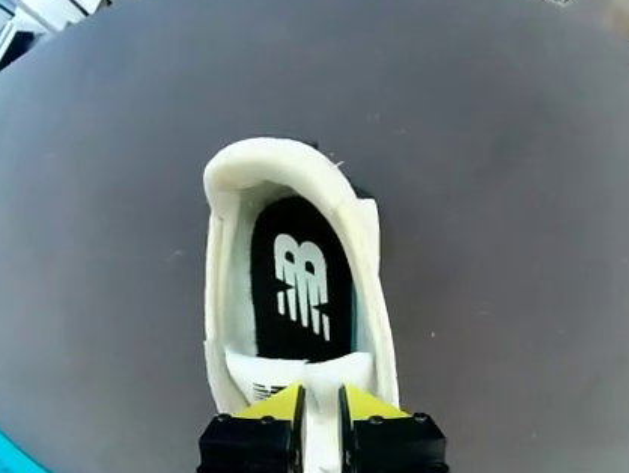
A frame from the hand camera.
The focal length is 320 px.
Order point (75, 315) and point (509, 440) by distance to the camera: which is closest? Point (509, 440).
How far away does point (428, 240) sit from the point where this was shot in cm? 20.9 centimeters.
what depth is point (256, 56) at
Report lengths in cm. 24.5 centimeters.
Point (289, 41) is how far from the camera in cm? 24.4 centimeters.
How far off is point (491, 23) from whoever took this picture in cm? 22.9 centimeters.
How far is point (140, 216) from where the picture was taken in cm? 23.6 centimeters.
